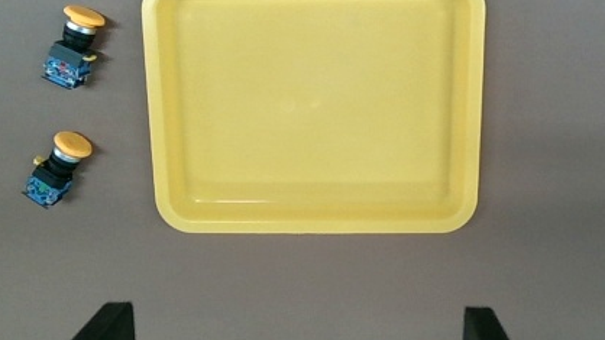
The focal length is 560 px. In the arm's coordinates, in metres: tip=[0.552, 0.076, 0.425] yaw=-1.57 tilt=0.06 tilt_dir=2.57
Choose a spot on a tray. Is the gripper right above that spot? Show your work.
Tray: pixel (314, 97)
Spot straight below the gripper: (340, 104)
Offset right in the image ≈ -0.028 m
Offset up in the image ≈ 0.008 m
Image right, in the arm's axes = (cos(yaw), sin(yaw)) = (cos(-1.57), sin(-1.57)) = (0.001, -1.000)
Image up, in the arm's axes = (-sin(yaw), cos(yaw)) = (1.000, 0.001)
Move = offset right · image right + offset up · image up = -0.028 · (0.001, -1.000) + 0.008 · (1.000, 0.001) = (0.008, 0.028) m
Target = tip + move = (0.552, 0.076) + (0.008, 0.028) = (0.560, 0.104) m
Length of the move = √(0.008² + 0.028²) = 0.029 m
Lined up (within 0.02 m)? 0.029 ≥ 0.02, so no
